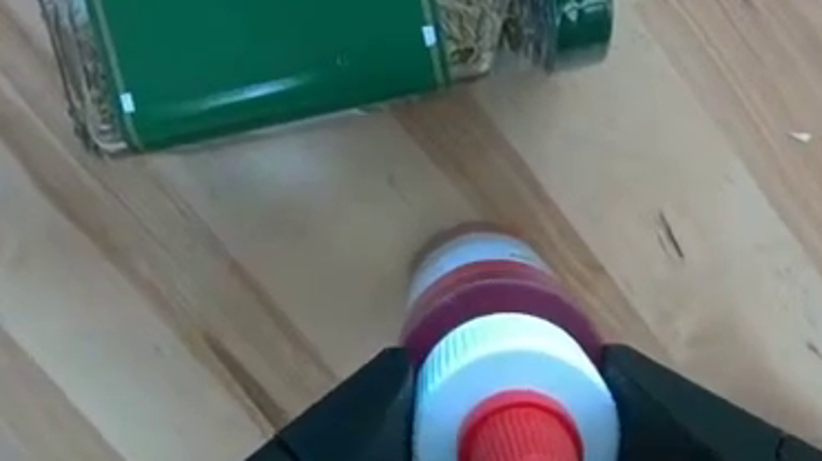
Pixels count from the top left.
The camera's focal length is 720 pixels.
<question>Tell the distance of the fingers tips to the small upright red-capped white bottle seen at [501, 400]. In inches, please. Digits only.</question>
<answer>0.8</answer>
